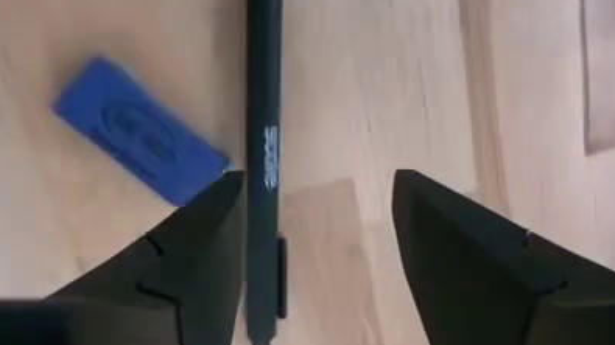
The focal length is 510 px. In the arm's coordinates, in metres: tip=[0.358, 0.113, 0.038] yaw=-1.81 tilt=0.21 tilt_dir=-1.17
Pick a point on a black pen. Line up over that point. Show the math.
Black pen: at (263, 114)
Spot straight below the gripper: (289, 137)
Gap right in the image ≈ -0.008 m
Gap up in the image ≈ 0.009 m
Image right, in the arm's axes = (cos(yaw), sin(yaw)) = (cos(-1.81), sin(-1.81)) = (-0.237, -0.972)
Image up, in the arm's axes = (-sin(yaw), cos(yaw)) = (0.972, -0.237)
Move = gap right × image right + gap up × image up = -0.008 × (-0.237, -0.972) + 0.009 × (0.972, -0.237) = (0.011, 0.006) m
Target = tip + move = (0.358, 0.113) + (0.011, 0.006) = (0.369, 0.119) m
Length of the move = √(0.011² + 0.006²) = 0.013 m
Lined up before moving (within 0.02 m)? 0.013 < 0.02, so yes
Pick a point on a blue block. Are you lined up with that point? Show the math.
Blue block: at (137, 129)
Spot straight below the gripper: (289, 137)
Gap right in the image ≈ -0.045 m
Gap up in the image ≈ 0.007 m
Image right, in the arm's axes = (cos(yaw), sin(yaw)) = (cos(-1.81), sin(-1.81)) = (-0.237, -0.972)
Image up, in the arm's axes = (-sin(yaw), cos(yaw)) = (0.972, -0.237)
Move = gap right × image right + gap up × image up = -0.045 × (-0.237, -0.972) + 0.007 × (0.972, -0.237) = (0.017, 0.042) m
Target = tip + move = (0.358, 0.113) + (0.017, 0.042) = (0.375, 0.155) m
Length of the move = √(0.017² + 0.042²) = 0.045 m
Lined up (within 0.02 m)? 0.045 ≥ 0.02, so no
